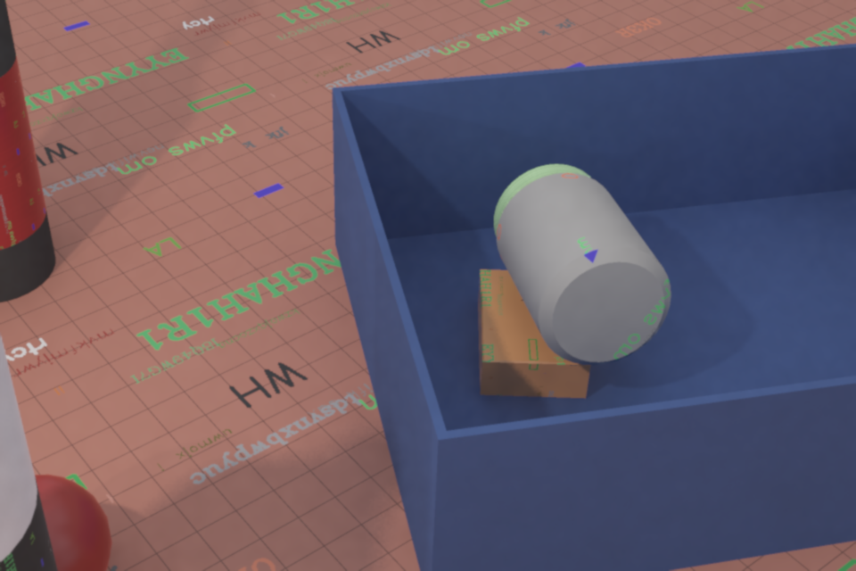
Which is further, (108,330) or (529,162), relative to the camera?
(529,162)

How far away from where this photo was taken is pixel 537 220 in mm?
723

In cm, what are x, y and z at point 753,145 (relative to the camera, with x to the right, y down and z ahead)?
(22.2, -9.5, 88.4)

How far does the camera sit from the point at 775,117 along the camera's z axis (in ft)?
2.861

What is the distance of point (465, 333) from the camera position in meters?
0.796

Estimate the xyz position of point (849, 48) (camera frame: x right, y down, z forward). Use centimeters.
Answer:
(27.6, -15.5, 84.9)

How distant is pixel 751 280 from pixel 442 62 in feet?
1.118

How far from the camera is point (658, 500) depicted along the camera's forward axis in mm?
625

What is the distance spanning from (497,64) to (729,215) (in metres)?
0.256

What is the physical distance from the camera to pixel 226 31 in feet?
3.563

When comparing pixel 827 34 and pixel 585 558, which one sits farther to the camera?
pixel 827 34

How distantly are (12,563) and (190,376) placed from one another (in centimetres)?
29.7

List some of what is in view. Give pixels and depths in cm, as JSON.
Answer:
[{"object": "jar", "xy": [580, 266], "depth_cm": 67.7}]

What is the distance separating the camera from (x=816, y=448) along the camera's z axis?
62.5 centimetres

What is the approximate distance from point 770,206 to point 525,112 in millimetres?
204

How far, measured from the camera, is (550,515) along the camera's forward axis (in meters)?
0.615

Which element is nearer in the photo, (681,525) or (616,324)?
(681,525)

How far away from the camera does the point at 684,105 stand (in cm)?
85.0
